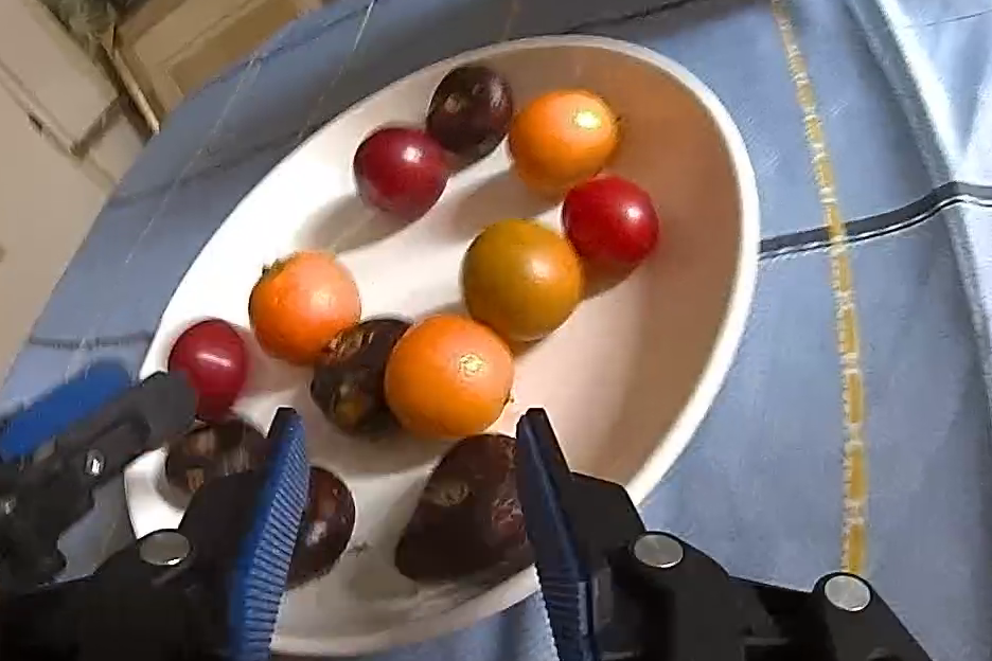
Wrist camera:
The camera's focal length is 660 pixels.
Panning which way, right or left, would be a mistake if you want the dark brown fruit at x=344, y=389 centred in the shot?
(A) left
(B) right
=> B
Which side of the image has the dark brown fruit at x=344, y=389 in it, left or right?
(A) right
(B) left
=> B
